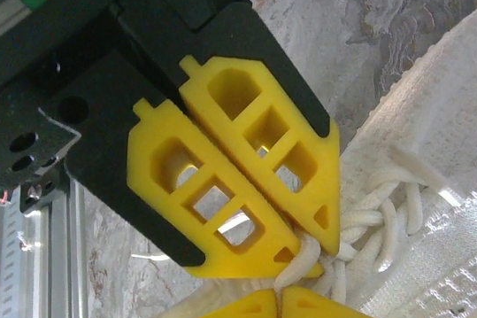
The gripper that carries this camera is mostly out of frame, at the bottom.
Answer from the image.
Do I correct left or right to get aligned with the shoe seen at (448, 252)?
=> Right.
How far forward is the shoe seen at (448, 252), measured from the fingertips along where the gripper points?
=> Approximately 2.8 centimeters.
